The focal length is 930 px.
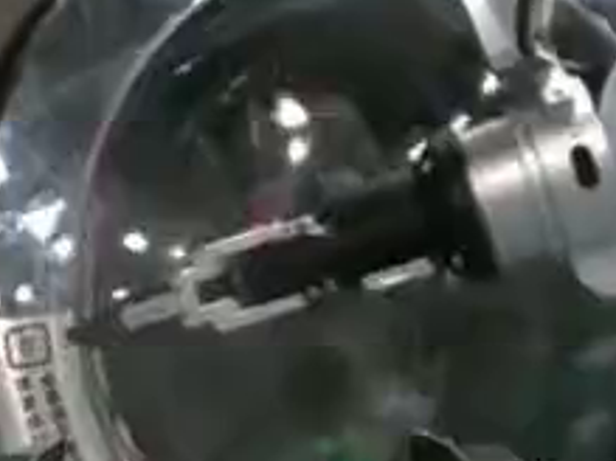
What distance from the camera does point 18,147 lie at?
535mm

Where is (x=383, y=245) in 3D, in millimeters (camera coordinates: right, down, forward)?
(32, 7, 412)

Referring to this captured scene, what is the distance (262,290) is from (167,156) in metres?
0.21

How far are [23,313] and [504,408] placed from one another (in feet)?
1.14

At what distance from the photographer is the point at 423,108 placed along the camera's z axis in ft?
2.09

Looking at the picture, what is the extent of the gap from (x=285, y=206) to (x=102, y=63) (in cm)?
15.1

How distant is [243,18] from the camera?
0.59 m

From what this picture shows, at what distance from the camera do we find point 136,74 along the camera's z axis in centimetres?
56.0

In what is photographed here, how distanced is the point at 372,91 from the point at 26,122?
0.764ft

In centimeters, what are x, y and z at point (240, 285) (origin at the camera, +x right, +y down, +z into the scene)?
(-3.1, 2.5, 41.3)

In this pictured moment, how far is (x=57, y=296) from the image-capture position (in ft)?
1.75

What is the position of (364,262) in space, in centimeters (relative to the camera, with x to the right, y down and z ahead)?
(2.3, 1.4, 41.4)

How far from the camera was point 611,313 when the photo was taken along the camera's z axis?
66.9 centimetres

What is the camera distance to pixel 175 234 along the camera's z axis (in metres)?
0.59

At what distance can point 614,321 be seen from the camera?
2.197ft

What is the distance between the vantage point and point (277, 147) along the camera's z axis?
24.33 inches
